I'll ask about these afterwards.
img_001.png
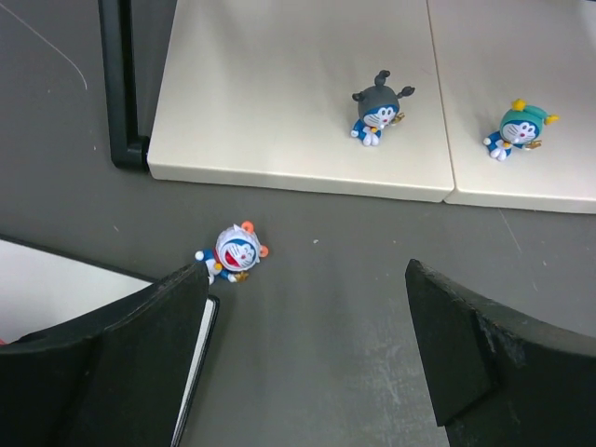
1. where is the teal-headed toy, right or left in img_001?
right
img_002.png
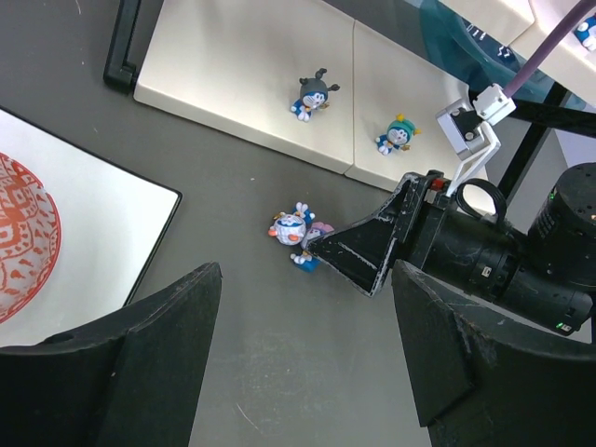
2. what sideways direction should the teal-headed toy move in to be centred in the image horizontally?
left
